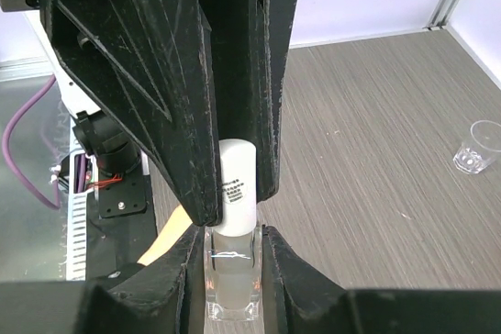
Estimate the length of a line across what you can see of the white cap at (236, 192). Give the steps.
Real span ≈ 3.3 cm
Edges: (234, 236), (240, 139)
Span in the image = √((240 - 234)² + (236 - 139)²) = 97 px
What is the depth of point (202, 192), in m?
0.111
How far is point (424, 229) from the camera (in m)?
0.539
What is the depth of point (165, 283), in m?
0.082
